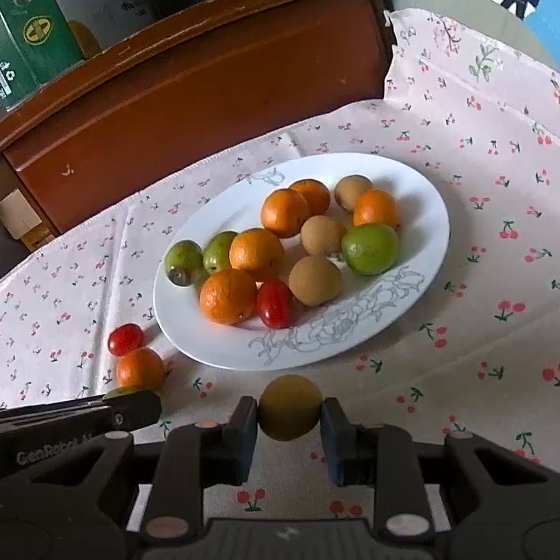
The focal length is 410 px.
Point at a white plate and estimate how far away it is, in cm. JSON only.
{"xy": [430, 217], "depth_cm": 23.8}
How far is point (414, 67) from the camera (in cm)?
33.1
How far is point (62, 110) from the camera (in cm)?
33.9
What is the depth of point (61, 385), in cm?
27.1
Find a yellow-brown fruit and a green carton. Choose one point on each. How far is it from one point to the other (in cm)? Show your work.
Yellow-brown fruit: pixel (291, 406), depth ≈ 13.4 cm
Green carton: pixel (12, 24), depth ≈ 25.2 cm
Difference across the image ≈ 40.8 cm
Depth difference = 25.2 - 13.4 = 11.8 cm
Straight-line distance = sqrt(difference across the image^2 + depth difference^2) = sqrt(40.8^2 + 11.8^2) = 42.5 cm
